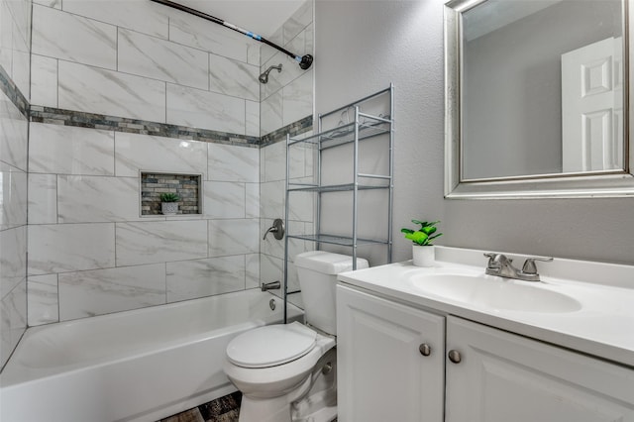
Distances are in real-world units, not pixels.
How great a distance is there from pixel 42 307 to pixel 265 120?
199cm

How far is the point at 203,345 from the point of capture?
158 cm

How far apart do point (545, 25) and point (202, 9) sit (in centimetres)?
216

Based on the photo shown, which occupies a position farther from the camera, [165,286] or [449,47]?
[165,286]

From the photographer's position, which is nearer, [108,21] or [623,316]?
[623,316]

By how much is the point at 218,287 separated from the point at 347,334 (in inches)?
65.0

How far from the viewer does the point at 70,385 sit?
1.28 metres

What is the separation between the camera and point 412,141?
1347mm

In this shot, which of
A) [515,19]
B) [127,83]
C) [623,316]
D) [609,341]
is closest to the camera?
[609,341]

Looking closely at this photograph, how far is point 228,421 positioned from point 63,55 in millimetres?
2379

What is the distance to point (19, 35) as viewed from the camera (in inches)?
60.4

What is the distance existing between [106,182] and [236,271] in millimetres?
1149

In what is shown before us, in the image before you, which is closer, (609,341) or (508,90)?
(609,341)

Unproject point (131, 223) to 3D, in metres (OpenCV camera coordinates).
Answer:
(-1.31, 0.09, 2.04)

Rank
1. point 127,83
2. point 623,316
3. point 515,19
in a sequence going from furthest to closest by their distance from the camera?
1. point 127,83
2. point 515,19
3. point 623,316

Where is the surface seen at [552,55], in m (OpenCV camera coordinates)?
(0.79, -0.52, 0.98)

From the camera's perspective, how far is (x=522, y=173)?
1026mm

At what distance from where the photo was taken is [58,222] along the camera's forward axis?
5.93 feet

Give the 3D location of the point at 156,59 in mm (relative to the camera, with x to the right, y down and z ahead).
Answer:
(-1179, -1107, 2117)

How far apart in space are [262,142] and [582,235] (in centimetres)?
224

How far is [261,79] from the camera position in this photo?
2.42 meters

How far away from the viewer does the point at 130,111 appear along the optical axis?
79.7 inches

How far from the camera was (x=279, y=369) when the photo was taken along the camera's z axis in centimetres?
120
